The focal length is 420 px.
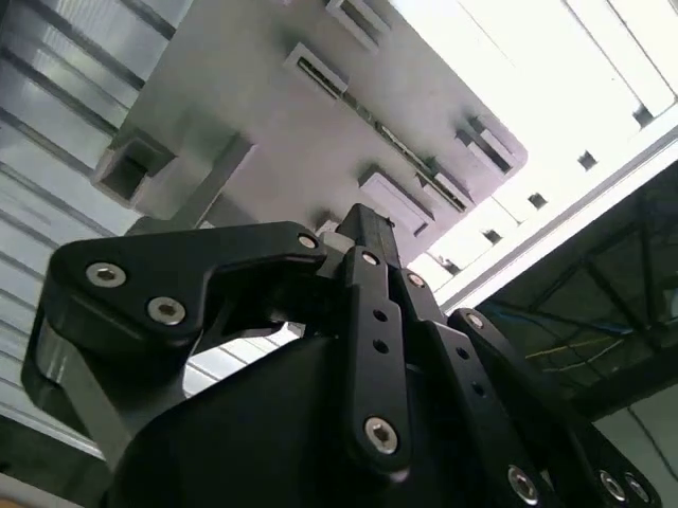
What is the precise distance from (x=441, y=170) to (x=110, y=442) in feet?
0.819

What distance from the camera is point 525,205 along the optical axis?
0.302m

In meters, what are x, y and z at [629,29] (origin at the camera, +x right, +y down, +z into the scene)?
(0.169, -0.128, 0.240)

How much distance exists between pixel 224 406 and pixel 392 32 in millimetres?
233

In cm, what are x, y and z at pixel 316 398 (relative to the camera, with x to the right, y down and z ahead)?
(-0.4, 2.7, 7.6)

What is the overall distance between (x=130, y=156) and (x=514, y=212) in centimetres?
26.7

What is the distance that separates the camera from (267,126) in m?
0.270

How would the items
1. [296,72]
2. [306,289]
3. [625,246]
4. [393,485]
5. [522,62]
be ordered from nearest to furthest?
[393,485] → [306,289] → [296,72] → [522,62] → [625,246]

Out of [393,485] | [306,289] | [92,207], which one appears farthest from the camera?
[92,207]

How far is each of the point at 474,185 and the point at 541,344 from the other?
1.308 metres

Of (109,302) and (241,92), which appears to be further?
(241,92)

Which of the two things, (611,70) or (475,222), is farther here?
(475,222)

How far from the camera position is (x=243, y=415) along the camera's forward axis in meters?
0.066

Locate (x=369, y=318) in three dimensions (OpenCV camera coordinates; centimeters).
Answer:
(0.7, 1.5, 9.2)

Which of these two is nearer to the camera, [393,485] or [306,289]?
[393,485]

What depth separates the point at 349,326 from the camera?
0.088 meters

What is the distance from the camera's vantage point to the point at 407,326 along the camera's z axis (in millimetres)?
112

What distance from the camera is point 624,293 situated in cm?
129.6

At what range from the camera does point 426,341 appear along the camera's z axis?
101mm

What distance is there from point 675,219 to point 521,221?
118.9 cm

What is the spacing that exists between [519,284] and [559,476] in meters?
1.304

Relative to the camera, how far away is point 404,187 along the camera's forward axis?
28.7cm

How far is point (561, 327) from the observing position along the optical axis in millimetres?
1353
